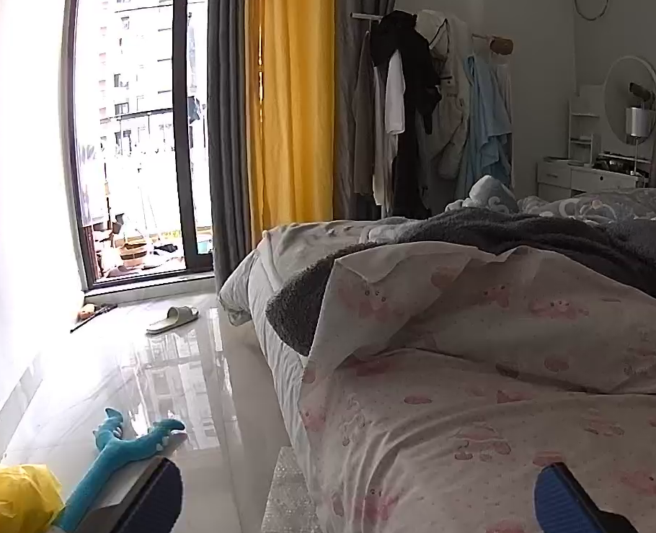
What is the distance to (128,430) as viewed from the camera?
1.09 meters

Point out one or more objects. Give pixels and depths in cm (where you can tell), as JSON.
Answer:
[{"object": "teal toy", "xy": [122, 449], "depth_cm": 94.2}, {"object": "clear sheet", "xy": [290, 499]}]

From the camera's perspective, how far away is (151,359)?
150.8 centimetres

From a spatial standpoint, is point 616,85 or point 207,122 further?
point 616,85

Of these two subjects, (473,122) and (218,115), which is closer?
(218,115)

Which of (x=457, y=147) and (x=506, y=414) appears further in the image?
(x=457, y=147)

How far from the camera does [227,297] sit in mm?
1466

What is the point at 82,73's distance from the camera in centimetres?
199.4

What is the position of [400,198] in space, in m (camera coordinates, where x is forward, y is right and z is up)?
(2.034, 0.331, 0.321)

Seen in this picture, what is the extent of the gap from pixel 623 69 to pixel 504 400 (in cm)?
268.7

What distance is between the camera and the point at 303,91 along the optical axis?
2.00 metres

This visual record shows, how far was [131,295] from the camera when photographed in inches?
85.18

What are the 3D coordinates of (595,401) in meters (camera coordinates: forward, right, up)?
(0.400, 0.288, -0.137)

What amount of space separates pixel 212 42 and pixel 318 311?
174.1 cm

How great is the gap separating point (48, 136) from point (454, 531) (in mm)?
2177

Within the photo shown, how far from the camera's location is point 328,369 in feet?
1.62

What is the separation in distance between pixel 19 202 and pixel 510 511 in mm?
1776

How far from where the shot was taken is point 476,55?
200.2cm
